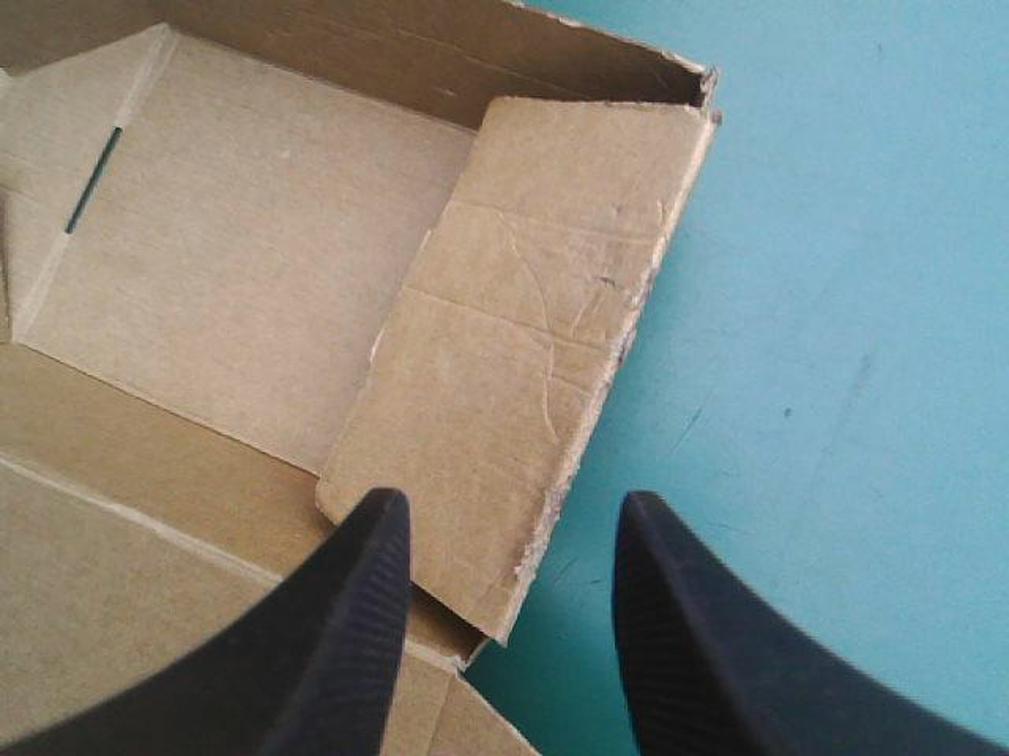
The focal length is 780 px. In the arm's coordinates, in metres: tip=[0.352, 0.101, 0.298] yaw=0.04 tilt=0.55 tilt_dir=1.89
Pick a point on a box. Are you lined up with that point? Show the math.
Box: pixel (335, 248)
Where the gripper would land: (561, 514)
Error right in the picture ≈ -0.117 m
Error up in the picture ≈ 0.112 m
Picture right, in the arm's axes = (cos(yaw), sin(yaw)) = (cos(0.04), sin(0.04)) = (0.999, 0.040)
Picture up, in the arm's axes = (-sin(yaw), cos(yaw)) = (-0.040, 0.999)
Move = error right * picture right + error up * picture up = -0.117 * (0.999, 0.040) + 0.112 * (-0.040, 0.999) = (-0.121, 0.107) m
New position = tip + move = (0.352, 0.101) + (-0.121, 0.107) = (0.231, 0.208) m
Length of the move = sqrt((-0.121)^2 + 0.107^2) = 0.162 m
Lined up (within 0.02 m)? 0.162 >= 0.02, so no
